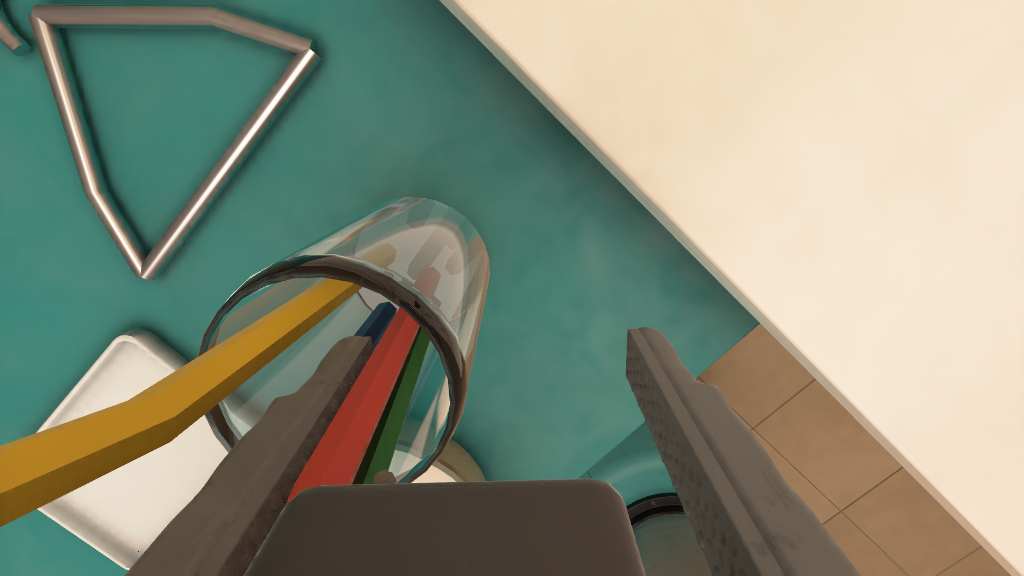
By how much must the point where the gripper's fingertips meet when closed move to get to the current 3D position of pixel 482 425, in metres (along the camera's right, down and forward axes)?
(-0.014, 0.059, 0.138)

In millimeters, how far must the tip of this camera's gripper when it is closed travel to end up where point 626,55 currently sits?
107

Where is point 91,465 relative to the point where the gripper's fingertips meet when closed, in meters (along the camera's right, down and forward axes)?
(-0.056, 0.003, -0.093)

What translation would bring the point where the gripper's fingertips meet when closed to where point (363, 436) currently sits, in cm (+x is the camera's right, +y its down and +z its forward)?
(-2.8, 1.0, -5.8)

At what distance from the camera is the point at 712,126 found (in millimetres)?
177

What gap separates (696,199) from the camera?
0.606ft

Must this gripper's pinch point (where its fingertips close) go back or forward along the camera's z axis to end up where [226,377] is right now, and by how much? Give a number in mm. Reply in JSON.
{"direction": "back", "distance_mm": 63}

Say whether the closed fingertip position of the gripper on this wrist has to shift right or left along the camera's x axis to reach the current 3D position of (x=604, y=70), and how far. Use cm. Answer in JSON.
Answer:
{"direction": "right", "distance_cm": 3.5}

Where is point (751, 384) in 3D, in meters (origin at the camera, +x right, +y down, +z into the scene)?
(0.521, 0.210, 1.127)

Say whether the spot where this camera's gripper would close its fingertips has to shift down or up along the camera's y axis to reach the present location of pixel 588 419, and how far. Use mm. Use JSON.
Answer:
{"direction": "down", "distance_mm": 55}

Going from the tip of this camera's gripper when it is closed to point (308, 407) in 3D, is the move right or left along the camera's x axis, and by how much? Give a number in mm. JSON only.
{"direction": "left", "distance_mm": 44}

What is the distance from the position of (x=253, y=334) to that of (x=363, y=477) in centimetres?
4.2

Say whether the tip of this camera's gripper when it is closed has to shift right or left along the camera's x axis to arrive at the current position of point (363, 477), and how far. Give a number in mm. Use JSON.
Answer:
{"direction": "left", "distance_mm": 31}

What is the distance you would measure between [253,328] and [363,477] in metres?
0.044

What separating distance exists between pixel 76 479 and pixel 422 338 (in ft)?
0.426

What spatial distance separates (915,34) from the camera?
16.8 cm

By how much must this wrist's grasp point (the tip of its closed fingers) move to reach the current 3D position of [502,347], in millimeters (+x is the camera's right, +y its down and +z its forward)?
(-1, 11, 123)

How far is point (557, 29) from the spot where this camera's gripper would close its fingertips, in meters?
0.108

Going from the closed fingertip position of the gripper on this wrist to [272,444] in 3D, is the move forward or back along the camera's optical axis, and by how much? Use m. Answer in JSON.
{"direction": "back", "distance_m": 0.059}

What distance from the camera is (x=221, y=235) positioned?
275 mm
